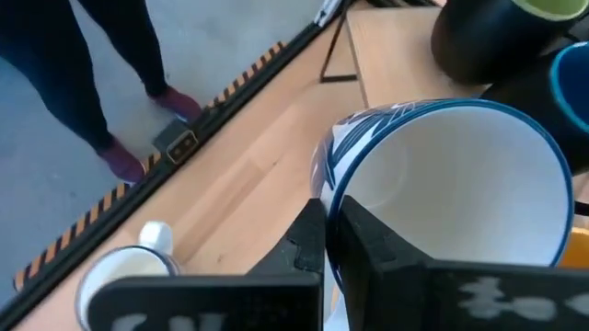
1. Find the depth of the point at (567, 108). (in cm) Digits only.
20.6
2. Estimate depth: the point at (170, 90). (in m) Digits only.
1.209
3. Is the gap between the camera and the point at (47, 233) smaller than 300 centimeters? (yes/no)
yes
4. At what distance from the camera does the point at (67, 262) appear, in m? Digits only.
0.378
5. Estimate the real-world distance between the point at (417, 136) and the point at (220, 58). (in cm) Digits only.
137.2
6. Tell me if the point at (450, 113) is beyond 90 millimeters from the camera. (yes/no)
yes
